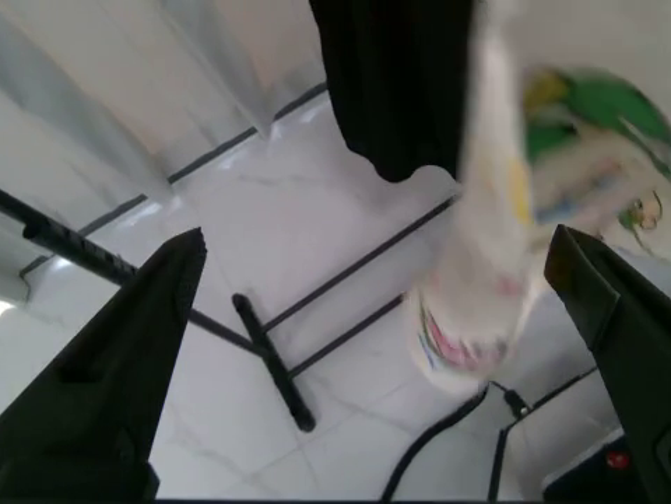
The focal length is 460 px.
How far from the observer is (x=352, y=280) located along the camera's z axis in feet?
3.98

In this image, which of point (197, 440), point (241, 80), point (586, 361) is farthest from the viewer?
point (241, 80)

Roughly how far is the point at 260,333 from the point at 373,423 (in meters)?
0.37

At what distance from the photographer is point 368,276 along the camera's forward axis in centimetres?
121.0

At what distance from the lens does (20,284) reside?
143.6cm

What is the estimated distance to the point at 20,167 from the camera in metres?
1.23

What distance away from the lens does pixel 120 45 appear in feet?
3.71

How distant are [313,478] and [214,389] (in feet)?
1.12

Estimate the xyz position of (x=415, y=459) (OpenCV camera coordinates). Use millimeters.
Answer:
(180, 464, 997)

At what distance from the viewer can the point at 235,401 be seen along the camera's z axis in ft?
3.79

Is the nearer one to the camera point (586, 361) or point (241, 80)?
point (586, 361)

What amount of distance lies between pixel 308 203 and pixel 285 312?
0.34 metres

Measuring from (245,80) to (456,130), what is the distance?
0.80 meters

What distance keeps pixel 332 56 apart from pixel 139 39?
0.71 meters

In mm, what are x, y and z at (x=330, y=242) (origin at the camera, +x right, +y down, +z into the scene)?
(-13, -24, 1277)

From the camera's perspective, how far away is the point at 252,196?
1405 mm

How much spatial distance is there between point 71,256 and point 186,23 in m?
0.81

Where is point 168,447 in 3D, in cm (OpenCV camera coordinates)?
(-42.6, 50.0, 114.8)

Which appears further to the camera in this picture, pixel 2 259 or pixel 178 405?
pixel 2 259

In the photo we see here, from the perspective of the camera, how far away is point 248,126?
1.46 m

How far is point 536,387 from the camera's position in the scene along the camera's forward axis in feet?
3.30

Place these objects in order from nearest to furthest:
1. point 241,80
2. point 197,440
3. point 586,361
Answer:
1. point 586,361
2. point 197,440
3. point 241,80

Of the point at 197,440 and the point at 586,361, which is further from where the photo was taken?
the point at 197,440
